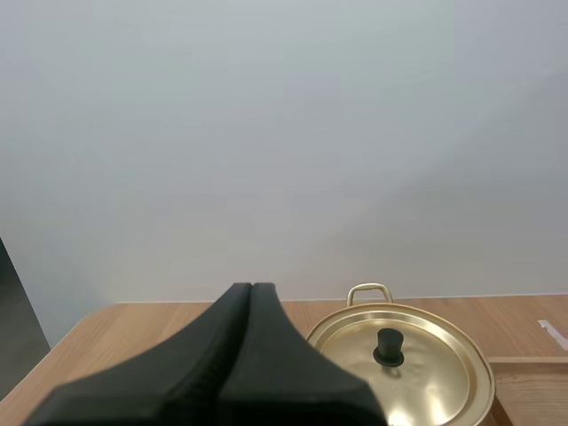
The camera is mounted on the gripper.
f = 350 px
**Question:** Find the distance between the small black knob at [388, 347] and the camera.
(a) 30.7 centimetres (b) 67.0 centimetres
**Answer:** (a)

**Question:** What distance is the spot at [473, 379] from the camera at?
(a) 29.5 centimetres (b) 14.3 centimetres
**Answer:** (a)

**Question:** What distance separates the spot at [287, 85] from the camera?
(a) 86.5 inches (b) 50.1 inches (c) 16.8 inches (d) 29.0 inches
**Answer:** (c)

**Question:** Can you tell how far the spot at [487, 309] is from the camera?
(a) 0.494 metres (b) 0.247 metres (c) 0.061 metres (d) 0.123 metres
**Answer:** (a)

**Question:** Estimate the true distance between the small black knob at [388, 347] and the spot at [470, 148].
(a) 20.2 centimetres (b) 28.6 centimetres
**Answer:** (b)

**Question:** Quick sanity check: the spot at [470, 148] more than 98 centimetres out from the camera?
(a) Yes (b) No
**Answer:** (b)

